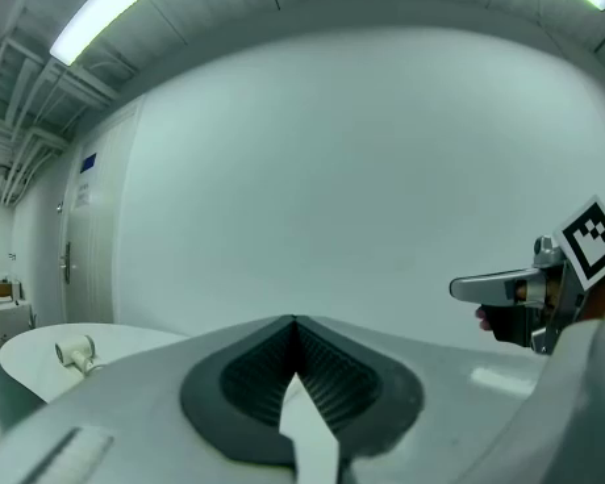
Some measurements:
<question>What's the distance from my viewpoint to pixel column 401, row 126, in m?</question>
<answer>0.578</answer>
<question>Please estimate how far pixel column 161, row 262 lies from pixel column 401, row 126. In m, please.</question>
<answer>1.073</answer>
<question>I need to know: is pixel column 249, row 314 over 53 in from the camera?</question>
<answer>No</answer>
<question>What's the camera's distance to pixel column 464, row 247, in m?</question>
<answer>0.534</answer>
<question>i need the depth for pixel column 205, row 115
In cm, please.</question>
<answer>73.0</answer>
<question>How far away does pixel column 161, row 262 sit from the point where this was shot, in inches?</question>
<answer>29.0</answer>
